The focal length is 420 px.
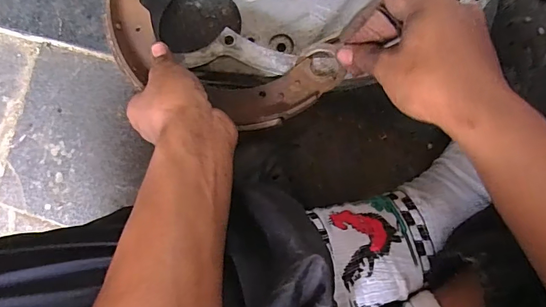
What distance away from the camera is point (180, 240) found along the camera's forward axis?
0.250m

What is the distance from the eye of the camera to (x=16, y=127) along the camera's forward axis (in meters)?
0.479

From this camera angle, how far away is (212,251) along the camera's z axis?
26.2 centimetres

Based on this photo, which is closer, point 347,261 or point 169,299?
point 169,299

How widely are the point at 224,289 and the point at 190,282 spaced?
0.039m

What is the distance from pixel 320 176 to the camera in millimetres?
451

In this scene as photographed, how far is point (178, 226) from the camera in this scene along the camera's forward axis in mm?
254

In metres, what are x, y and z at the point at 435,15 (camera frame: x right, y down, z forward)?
(0.106, -0.090, 0.278)

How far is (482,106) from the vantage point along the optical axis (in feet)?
0.827

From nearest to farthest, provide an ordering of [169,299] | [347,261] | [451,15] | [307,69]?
[169,299]
[451,15]
[347,261]
[307,69]

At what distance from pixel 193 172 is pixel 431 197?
7.55 inches

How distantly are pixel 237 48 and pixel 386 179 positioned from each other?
0.682 ft

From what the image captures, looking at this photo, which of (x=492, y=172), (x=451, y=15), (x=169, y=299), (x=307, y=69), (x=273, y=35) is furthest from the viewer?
(x=273, y=35)

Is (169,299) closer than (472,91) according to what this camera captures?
Yes

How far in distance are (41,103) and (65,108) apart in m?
0.032

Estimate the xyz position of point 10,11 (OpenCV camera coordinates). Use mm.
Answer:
(-313, -169, 477)

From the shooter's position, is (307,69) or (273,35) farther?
(273,35)

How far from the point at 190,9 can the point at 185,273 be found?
322mm

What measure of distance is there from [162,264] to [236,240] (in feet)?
0.216

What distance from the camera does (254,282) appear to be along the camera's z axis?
0.274 m

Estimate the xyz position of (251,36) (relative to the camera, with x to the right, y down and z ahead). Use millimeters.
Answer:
(-23, -125, 442)

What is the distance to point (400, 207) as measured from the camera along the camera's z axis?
0.345 metres

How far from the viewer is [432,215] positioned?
0.337 m
